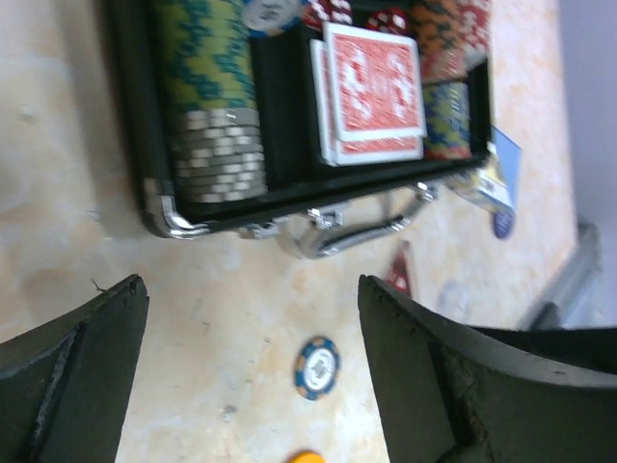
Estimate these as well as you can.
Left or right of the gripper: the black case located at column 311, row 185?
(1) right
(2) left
1

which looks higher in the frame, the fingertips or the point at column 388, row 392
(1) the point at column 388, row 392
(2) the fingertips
2

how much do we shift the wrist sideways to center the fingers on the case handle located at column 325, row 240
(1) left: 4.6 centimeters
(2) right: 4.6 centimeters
2

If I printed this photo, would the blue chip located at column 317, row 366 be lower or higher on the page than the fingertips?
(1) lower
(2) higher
1

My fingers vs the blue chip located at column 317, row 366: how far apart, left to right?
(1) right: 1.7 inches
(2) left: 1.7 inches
1

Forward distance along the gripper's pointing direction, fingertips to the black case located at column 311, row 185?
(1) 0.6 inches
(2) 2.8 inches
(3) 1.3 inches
2

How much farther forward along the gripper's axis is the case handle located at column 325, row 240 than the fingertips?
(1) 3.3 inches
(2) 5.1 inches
1

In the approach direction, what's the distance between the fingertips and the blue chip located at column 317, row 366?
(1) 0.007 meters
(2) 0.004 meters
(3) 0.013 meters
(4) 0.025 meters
4

